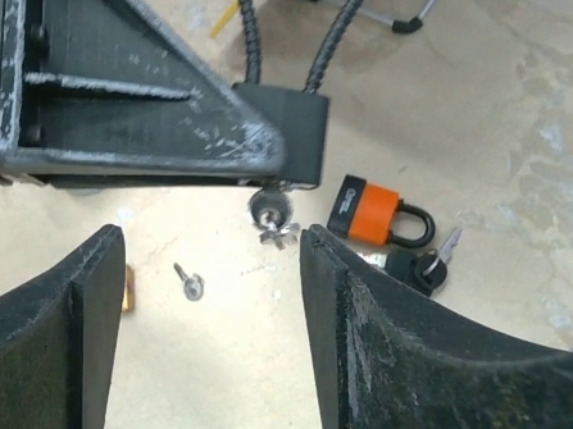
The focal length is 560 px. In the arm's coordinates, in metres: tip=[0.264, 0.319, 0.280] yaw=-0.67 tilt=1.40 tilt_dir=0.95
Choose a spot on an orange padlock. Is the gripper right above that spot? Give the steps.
Orange padlock: pixel (368, 206)
Where the gripper would land: (320, 380)
Offset right in the picture ≈ 0.047 m
Offset up in the picture ≈ 0.113 m
Picture right, in the arm's axes = (cos(yaw), sin(yaw)) = (cos(-0.67), sin(-0.67)) = (0.784, -0.621)
Picture up, in the arm's axes = (-sin(yaw), cos(yaw)) = (0.621, 0.784)
Move = offset right × picture right + offset up × picture up = 0.047 × (0.784, -0.621) + 0.113 × (0.621, 0.784) = (0.107, 0.059) m
Target = tip + move = (0.264, 0.319) + (0.107, 0.059) = (0.371, 0.378) m
Length of the move = √(0.107² + 0.059²) = 0.122 m
Lined up (within 0.02 m)? 0.122 ≥ 0.02, so no
